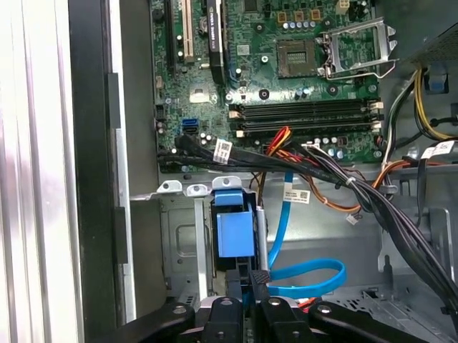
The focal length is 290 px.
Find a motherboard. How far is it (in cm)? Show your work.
Location: (240, 74)
Endpoints: (154, 82), (377, 82)
Size in the image = 377 - 154 = 223 px
True size ≈ 24.3 cm
Distance = focal length × true size / size in the image = 290 × 24.3 / 223 = 31.6 cm
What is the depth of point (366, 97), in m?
0.299
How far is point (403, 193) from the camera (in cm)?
26.4
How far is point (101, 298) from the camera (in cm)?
15.2
